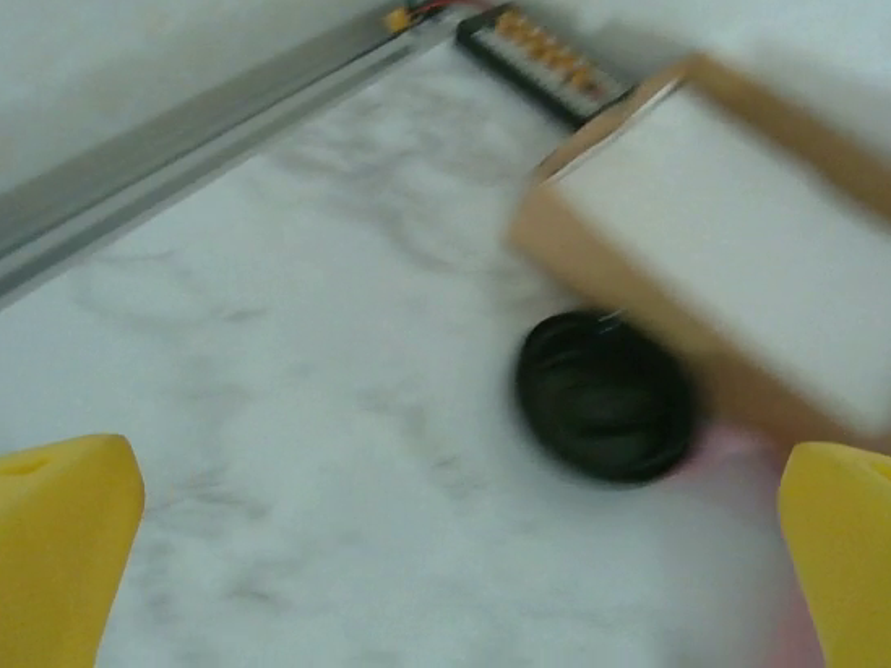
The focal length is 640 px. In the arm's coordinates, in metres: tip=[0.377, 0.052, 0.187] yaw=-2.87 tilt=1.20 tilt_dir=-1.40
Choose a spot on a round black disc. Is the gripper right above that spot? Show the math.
Round black disc: pixel (606, 398)
Going straight down, the gripper lands at: (329, 646)
Error right in the image ≈ 0.111 m
Error up in the image ≈ 0.106 m
Image right, in the arm's axes = (cos(yaw), sin(yaw)) = (cos(-2.87), sin(-2.87)) = (-0.963, -0.268)
Image up, in the arm's axes = (-sin(yaw), cos(yaw)) = (0.268, -0.963)
Move = error right * image right + error up * image up = 0.111 * (-0.963, -0.268) + 0.106 * (0.268, -0.963) = (-0.078, -0.132) m
New position = tip + move = (0.377, 0.052) + (-0.078, -0.132) = (0.299, -0.080) m
Distance to move = sqrt((-0.078)^2 + (-0.132)^2) = 0.153 m
Lined up (within 0.02 m)? 0.153 >= 0.02, so no
